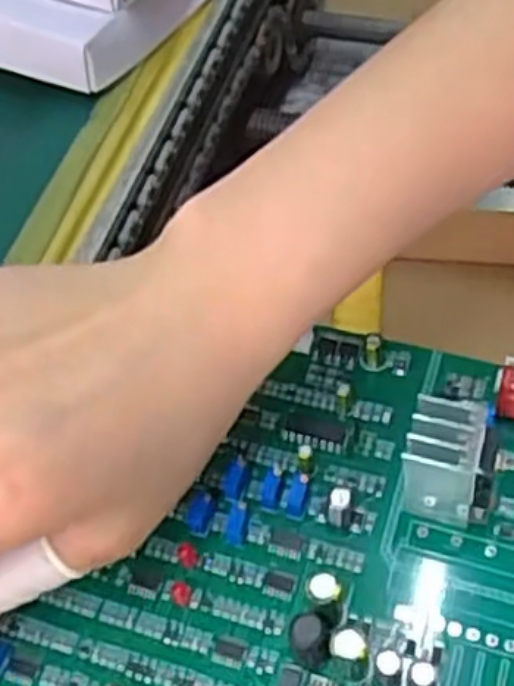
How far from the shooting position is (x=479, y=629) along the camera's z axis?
10.33 inches

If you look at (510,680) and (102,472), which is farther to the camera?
(510,680)

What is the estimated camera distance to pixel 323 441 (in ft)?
0.969

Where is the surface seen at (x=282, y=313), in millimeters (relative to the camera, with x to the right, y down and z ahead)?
(7, -8, 246)

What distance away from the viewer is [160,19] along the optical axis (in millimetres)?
384

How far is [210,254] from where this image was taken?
9.66 inches

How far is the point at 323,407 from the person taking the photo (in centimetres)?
30.6

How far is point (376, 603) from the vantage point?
269mm

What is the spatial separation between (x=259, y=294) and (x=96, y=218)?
0.131 metres

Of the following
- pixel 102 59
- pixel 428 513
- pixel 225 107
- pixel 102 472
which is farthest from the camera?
pixel 225 107

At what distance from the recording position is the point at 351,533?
280mm

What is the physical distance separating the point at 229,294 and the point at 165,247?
2.7cm

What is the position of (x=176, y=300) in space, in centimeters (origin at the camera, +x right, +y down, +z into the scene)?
(-2.0, -1.1, 23.9)

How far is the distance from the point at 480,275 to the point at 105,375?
0.263 meters

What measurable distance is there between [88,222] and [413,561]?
0.558 ft

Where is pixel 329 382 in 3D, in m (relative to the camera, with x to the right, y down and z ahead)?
(0.024, 0.013, 0.309)

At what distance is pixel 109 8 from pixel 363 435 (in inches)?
7.80

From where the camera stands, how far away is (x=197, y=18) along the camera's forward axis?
0.408 m

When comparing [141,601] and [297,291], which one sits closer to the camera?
[297,291]

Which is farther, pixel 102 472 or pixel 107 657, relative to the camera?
pixel 107 657

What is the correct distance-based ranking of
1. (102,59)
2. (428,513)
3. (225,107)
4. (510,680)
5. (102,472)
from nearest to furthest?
(102,472) → (510,680) → (428,513) → (102,59) → (225,107)

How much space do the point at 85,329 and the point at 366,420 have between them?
10.4 cm

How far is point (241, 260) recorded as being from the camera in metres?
0.242
